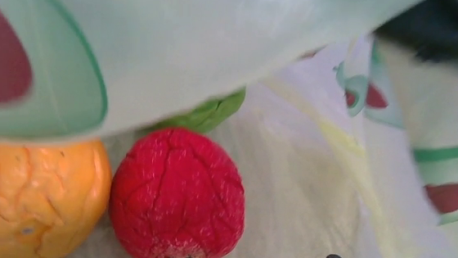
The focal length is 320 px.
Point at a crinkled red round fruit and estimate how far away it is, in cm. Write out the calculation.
Position in the image: (177, 198)
Edge pixels: (110, 202), (244, 194)
Size in the image = √((244 − 110)² + (202 − 194)²) = 134 px
Actual size ≈ 6.0 cm
Depth = focal length × actual size ÷ size in the image = 320 × 6.0 ÷ 134 = 14.3 cm
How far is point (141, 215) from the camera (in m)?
0.129
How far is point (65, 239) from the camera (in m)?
0.122
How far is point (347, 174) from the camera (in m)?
0.311
